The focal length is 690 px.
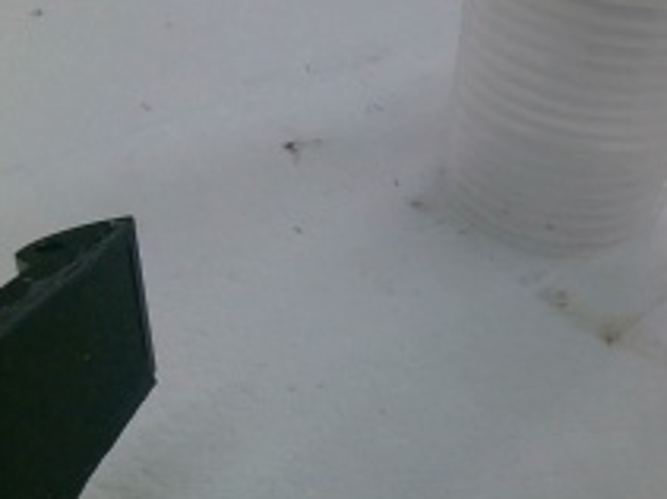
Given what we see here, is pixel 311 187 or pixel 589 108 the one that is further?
pixel 311 187

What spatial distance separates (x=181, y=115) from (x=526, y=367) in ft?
0.50

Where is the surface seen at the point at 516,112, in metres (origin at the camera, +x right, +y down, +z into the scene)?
(0.049, -0.036, 0.177)

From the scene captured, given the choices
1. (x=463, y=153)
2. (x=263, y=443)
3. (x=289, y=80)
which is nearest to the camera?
(x=263, y=443)

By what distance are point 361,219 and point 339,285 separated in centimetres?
3.0

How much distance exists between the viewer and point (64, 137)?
0.775ft

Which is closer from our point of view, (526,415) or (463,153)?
(526,415)

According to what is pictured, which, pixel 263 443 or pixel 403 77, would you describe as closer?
pixel 263 443

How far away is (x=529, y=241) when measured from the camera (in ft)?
0.64

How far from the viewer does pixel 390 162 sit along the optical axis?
0.23 meters

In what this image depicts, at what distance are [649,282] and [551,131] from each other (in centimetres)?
5.2

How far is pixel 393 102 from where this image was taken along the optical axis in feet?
0.85

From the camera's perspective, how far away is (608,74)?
6.28 inches

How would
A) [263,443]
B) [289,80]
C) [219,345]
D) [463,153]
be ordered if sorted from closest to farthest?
[263,443] → [219,345] → [463,153] → [289,80]

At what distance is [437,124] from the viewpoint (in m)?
0.25

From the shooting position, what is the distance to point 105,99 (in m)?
0.26

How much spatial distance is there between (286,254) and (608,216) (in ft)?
0.30

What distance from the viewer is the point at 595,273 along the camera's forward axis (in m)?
0.19

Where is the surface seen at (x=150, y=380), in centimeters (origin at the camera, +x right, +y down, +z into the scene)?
(-2.5, 1.8, 9.9)

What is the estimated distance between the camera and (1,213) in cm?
20.5

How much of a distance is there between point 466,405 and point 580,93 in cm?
8.1

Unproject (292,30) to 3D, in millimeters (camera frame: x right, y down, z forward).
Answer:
(-18, -98, 308)

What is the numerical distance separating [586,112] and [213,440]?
11.8cm
